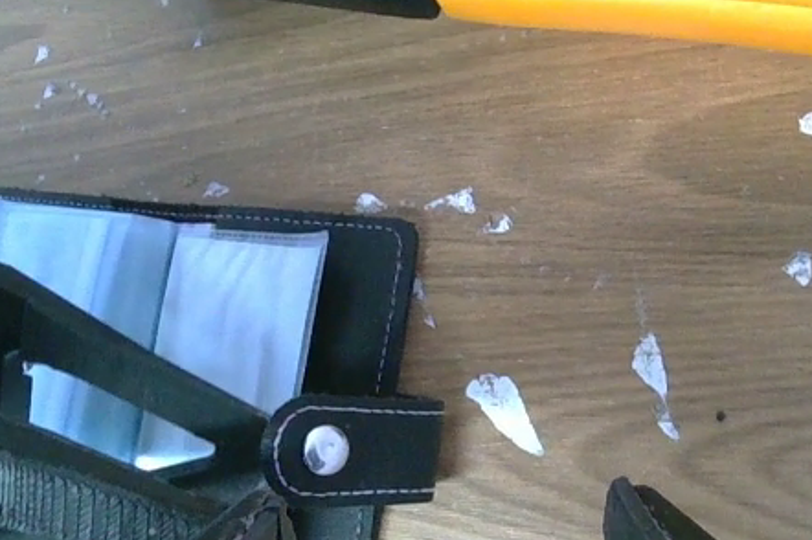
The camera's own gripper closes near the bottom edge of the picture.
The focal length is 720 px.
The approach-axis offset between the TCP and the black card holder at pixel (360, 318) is 0.083 m.
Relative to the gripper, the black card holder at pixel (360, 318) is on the left.
